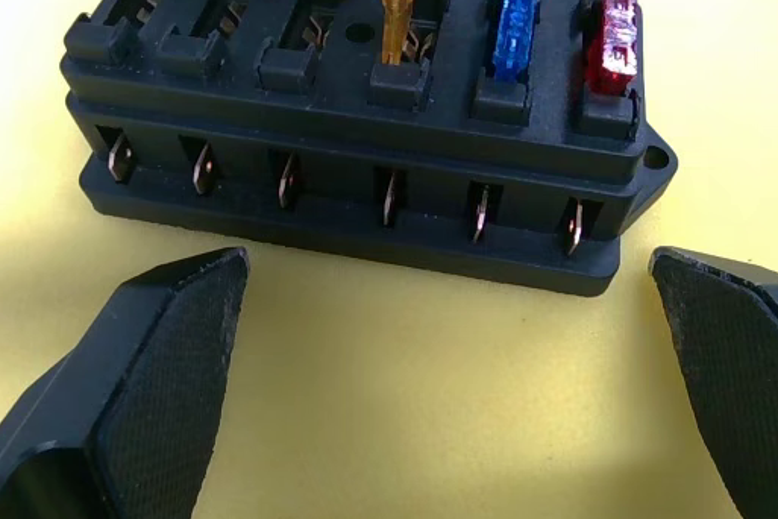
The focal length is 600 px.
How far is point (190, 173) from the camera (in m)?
0.105
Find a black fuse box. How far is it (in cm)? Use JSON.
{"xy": [237, 106], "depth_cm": 9.1}
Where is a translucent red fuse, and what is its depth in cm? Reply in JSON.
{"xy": [611, 58], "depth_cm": 8.7}
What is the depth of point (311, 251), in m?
0.108
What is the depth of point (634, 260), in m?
0.108
